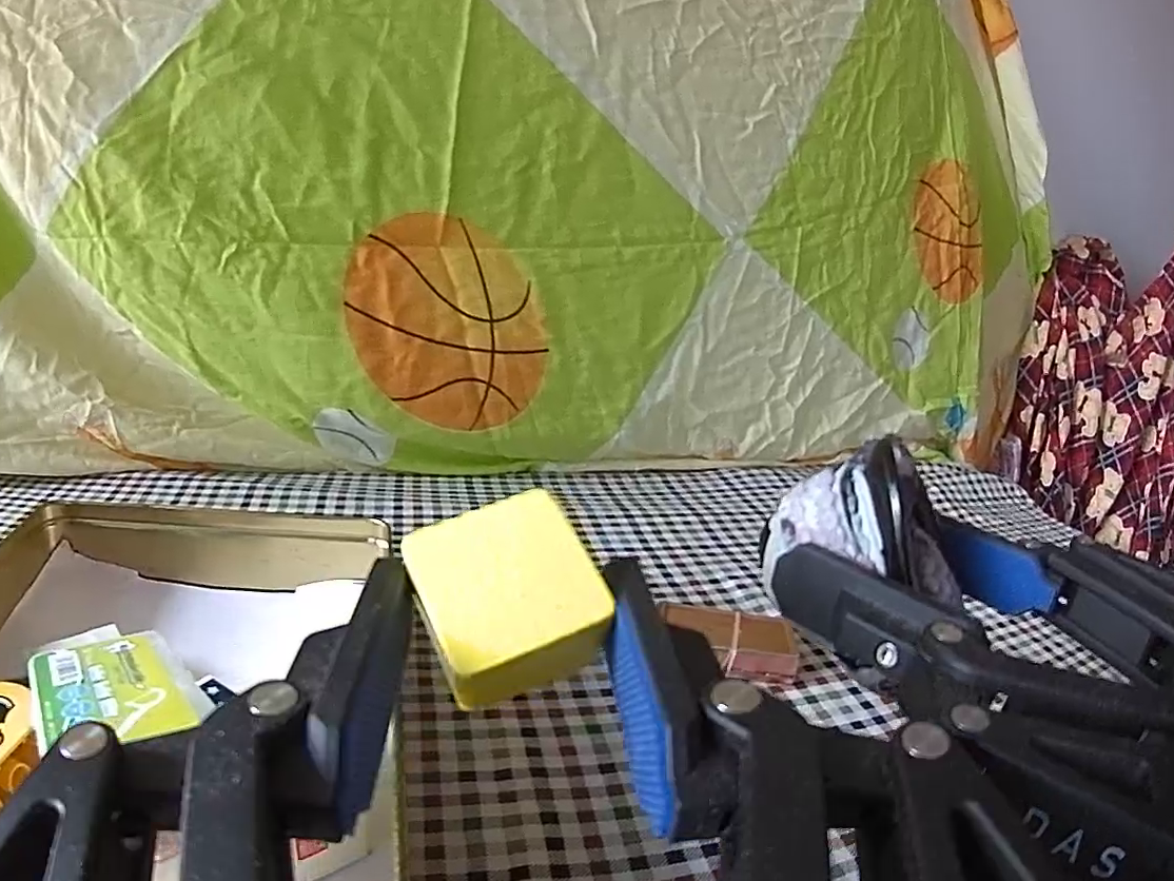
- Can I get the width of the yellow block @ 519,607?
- 3.0 centimetres
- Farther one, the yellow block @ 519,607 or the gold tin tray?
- the gold tin tray
